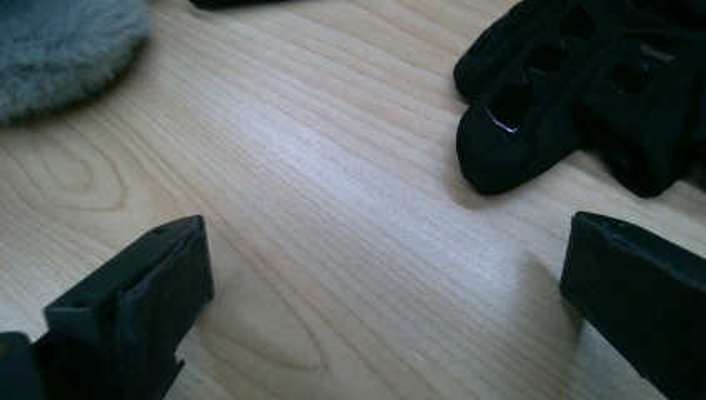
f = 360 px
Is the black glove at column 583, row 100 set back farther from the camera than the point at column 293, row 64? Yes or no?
No.
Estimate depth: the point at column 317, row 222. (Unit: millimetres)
Roughly 104mm.
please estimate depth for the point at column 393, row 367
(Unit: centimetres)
Roughly 8.7cm.
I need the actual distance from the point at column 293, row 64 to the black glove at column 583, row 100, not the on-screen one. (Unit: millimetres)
Roughly 96mm.
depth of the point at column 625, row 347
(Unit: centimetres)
Roughly 6.9cm.
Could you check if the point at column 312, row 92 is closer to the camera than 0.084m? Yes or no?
No.
